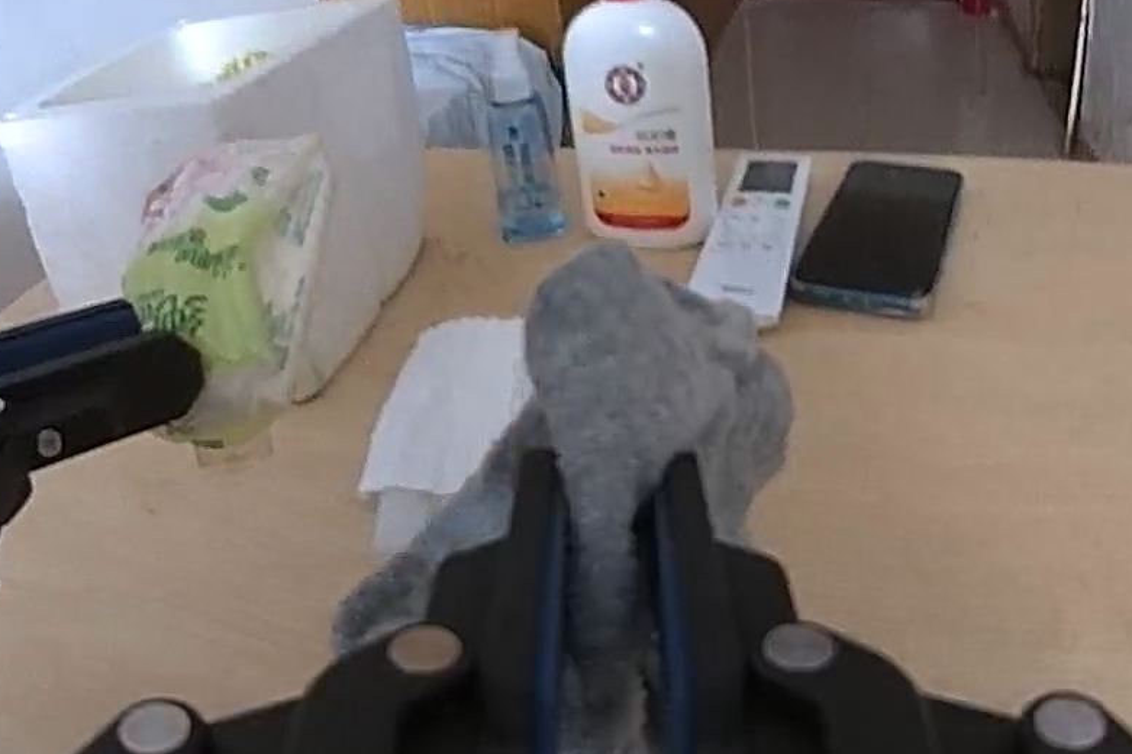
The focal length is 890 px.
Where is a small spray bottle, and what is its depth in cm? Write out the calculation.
Position in the image: (519, 122)
Edges: (505, 30), (535, 241)
Apparent span = sqrt((535 - 505)^2 + (241 - 30)^2) = 213 px
Physical span: about 13.0 cm
Distance from the camera = focal length * physical span / apparent span = 890 * 13.0 / 213 = 54.3 cm
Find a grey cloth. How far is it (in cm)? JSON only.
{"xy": [641, 371], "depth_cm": 12.0}
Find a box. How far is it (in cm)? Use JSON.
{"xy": [326, 70], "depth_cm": 42.2}
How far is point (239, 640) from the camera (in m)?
0.291
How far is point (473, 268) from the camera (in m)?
0.526
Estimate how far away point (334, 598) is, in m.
0.309
